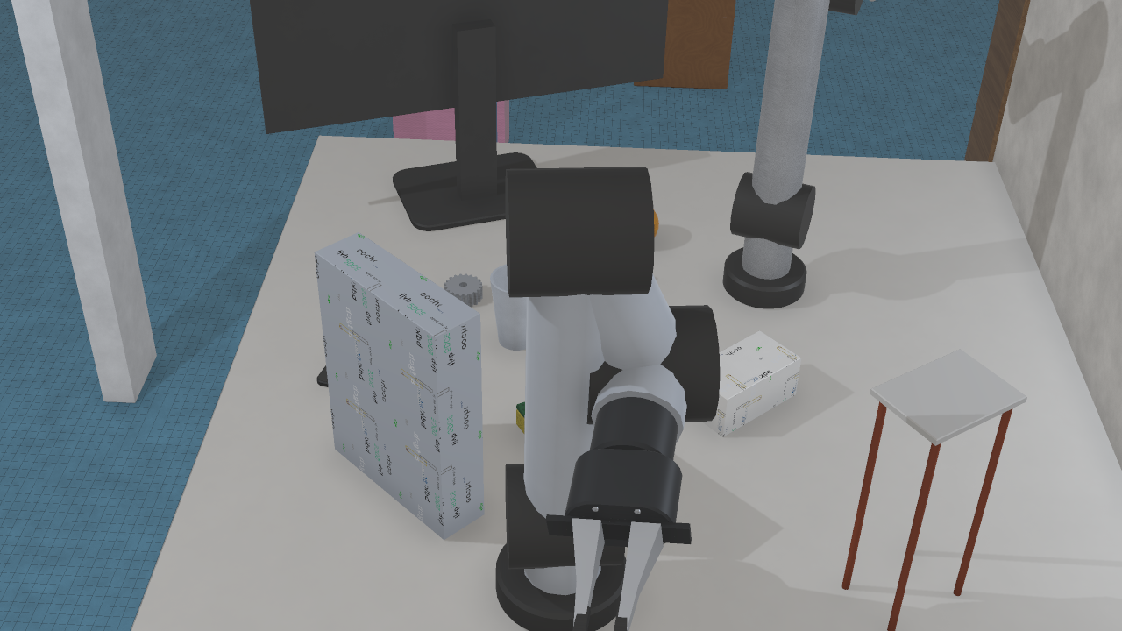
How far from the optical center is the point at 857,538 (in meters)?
1.409

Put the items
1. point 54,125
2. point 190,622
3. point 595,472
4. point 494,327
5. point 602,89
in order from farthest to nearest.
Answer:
point 602,89, point 54,125, point 494,327, point 190,622, point 595,472

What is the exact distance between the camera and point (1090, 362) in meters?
1.729

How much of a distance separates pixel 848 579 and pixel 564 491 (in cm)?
35.1

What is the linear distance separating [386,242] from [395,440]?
541 millimetres

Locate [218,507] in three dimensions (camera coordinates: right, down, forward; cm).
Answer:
(-38.0, 21.3, 153.4)

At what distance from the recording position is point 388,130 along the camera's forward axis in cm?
397.7

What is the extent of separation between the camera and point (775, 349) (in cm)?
168.8

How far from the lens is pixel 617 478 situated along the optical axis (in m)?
1.115

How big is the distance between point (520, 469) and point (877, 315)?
0.688 metres

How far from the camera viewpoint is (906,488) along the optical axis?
1.580m

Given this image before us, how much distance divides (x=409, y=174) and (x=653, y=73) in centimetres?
39.8

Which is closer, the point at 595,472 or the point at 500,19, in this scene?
the point at 595,472

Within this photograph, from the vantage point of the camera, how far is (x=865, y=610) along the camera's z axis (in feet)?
4.698

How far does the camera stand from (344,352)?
149.4cm

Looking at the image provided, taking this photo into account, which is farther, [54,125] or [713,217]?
[54,125]

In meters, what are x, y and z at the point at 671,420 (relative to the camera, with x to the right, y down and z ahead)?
(0.093, 0.089, 1.170)
